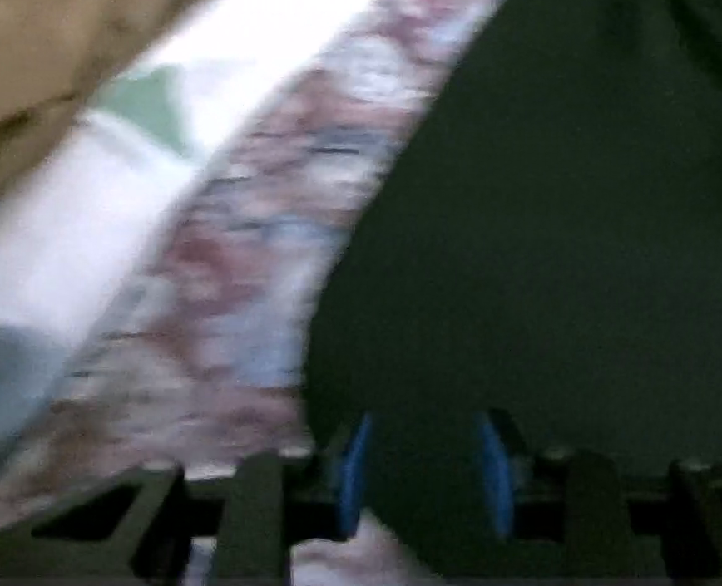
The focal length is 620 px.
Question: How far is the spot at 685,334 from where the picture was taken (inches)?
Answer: That's 9.4 inches.

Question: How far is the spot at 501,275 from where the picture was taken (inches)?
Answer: That's 9.8 inches.

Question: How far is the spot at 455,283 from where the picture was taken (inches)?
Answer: That's 9.7 inches.

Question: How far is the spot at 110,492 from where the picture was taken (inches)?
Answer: That's 3.4 inches.

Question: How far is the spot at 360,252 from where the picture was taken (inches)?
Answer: That's 9.9 inches.

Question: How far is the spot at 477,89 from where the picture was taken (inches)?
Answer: That's 11.6 inches.

